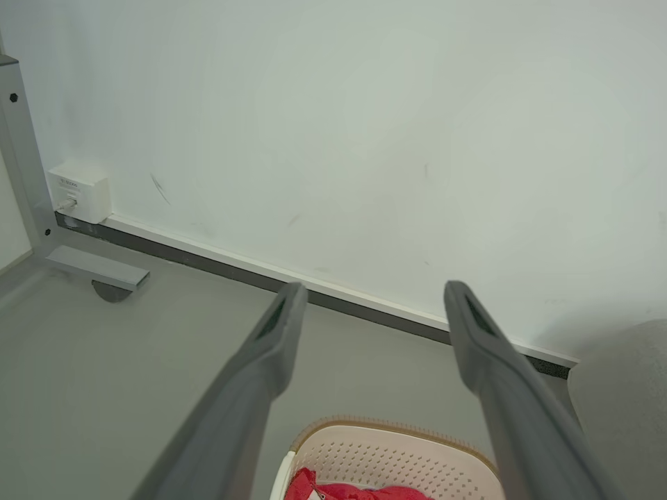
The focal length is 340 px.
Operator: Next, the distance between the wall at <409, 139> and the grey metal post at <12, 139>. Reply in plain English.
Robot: Straight-line distance, the wall at <409, 139> to the grey metal post at <12, 139>: 0.576 m.
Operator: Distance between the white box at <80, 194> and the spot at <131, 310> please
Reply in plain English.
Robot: Measured point to point, the white box at <80, 194> and the spot at <131, 310> are 0.243 m apart.
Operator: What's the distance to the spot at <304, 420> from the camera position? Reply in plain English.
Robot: The depth of the spot at <304, 420> is 0.568 m.
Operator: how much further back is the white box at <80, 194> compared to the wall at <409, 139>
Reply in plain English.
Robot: The white box at <80, 194> sits deeper in the scene than the wall at <409, 139>, by 0.128 m.
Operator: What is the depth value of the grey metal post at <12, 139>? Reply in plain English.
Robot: The distance between the lens and the grey metal post at <12, 139> is 0.503 m.
